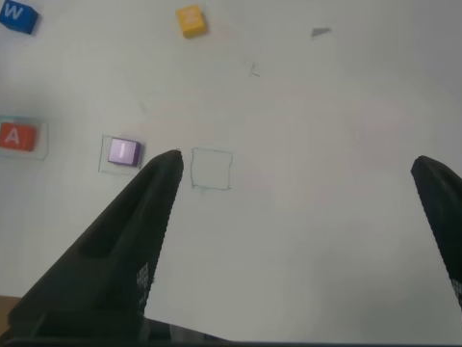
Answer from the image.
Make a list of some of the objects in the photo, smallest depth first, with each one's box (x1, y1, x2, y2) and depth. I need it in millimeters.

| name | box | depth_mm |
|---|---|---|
| purple letter block | [108, 138, 141, 167] | 367 |
| yellow letter block | [176, 5, 207, 39] | 386 |

